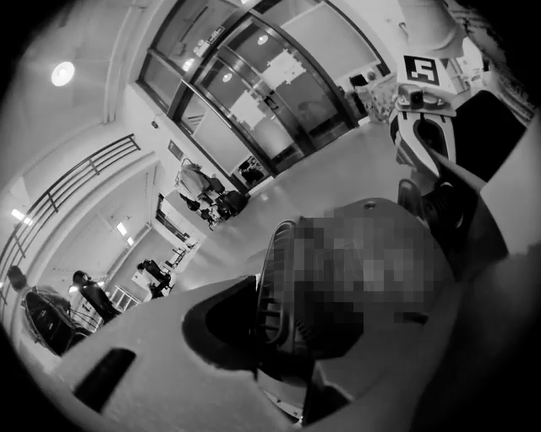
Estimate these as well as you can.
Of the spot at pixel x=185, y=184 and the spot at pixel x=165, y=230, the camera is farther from the spot at pixel x=165, y=230.
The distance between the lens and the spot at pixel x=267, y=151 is 7.3 feet.
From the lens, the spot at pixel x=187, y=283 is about 5.4 feet away.
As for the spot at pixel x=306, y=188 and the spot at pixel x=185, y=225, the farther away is the spot at pixel x=185, y=225.
